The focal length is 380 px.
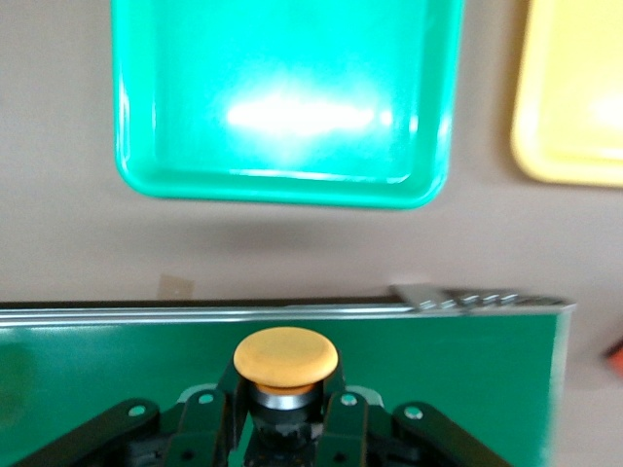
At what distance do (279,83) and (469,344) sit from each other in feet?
0.804

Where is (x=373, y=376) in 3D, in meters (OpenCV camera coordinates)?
(0.042, 0.101, 0.268)

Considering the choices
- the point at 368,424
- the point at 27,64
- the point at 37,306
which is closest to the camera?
the point at 368,424

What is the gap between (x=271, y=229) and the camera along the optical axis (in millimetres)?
319

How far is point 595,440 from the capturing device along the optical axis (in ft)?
1.187

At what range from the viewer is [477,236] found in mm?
326

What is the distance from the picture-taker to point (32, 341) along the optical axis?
0.829 ft

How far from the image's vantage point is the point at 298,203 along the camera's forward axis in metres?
0.316

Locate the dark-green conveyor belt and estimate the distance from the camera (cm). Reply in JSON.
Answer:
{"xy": [97, 361], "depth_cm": 25.7}

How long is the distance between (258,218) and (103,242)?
13.2 centimetres

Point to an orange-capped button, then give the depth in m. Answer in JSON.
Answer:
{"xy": [284, 358], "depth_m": 0.132}

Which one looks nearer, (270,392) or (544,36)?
(270,392)

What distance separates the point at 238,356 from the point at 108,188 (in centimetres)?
23.7

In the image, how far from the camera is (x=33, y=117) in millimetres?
296

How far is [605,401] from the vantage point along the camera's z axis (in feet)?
1.167

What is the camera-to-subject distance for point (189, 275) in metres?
0.322

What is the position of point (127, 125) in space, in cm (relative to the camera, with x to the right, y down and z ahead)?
(-14.0, -8.2, 28.0)

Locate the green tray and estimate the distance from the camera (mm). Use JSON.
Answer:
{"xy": [282, 58], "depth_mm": 296}

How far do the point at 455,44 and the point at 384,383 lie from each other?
10.06 inches

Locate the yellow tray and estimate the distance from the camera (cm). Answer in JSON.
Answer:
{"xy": [574, 97], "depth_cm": 30.8}

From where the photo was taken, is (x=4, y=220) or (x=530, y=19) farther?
(x=4, y=220)
